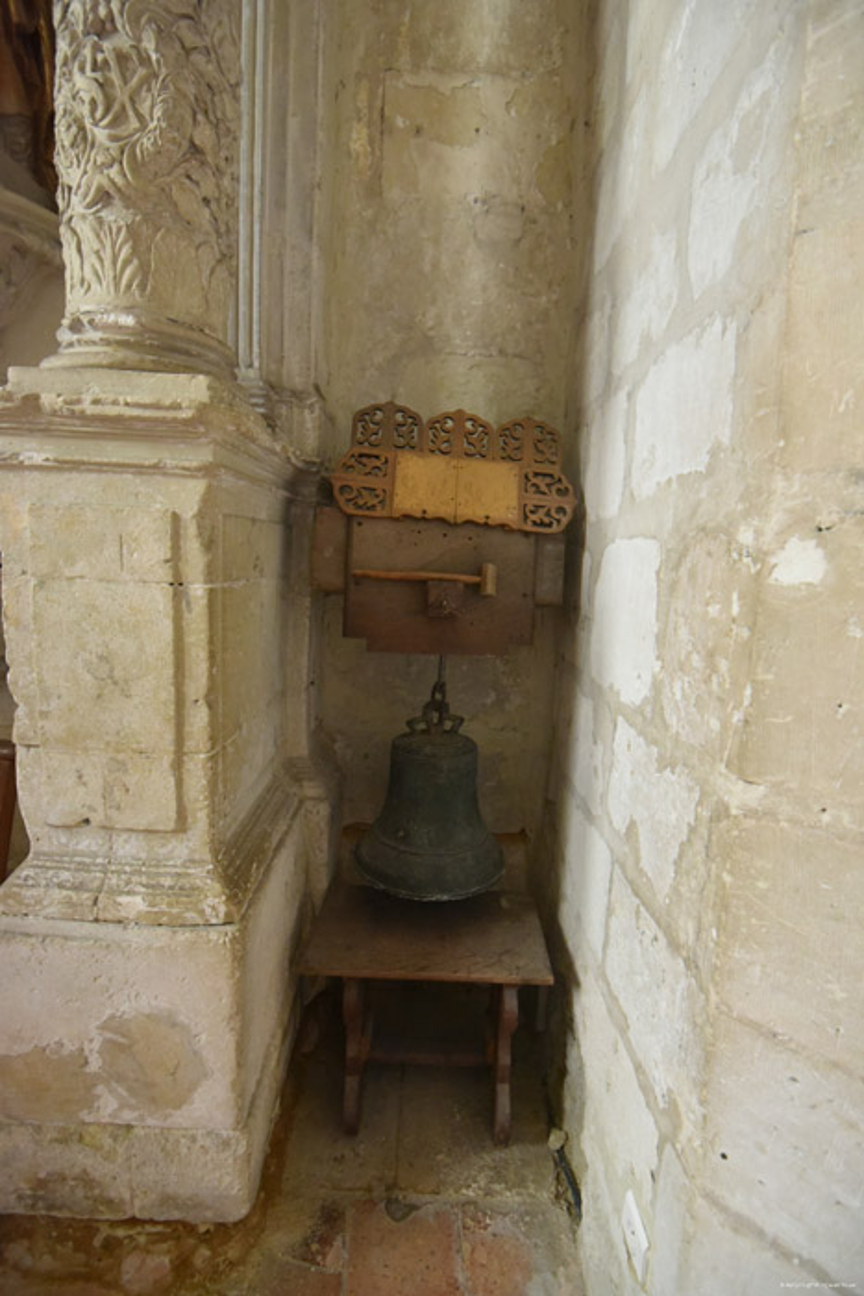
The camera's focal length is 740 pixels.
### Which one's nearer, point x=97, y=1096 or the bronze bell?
point x=97, y=1096

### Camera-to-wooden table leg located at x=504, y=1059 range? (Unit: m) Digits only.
1.65

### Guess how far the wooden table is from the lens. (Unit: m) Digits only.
1.63

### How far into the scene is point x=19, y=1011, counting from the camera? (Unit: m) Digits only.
1.35

